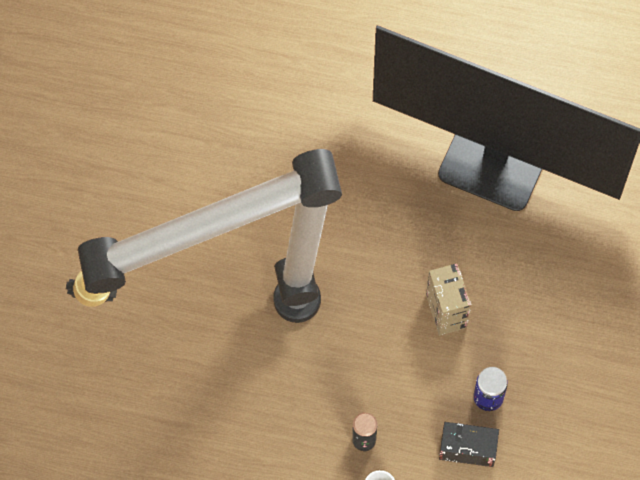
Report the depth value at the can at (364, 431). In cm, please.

approx. 449 cm

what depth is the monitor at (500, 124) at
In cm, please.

approx. 462 cm

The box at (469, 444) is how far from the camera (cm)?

approx. 454 cm

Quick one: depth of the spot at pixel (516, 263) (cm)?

approx. 477 cm

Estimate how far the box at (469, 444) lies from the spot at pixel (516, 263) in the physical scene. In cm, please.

approx. 47 cm

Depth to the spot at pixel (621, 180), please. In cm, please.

approx. 462 cm

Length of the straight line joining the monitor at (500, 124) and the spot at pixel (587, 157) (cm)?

approx. 21 cm

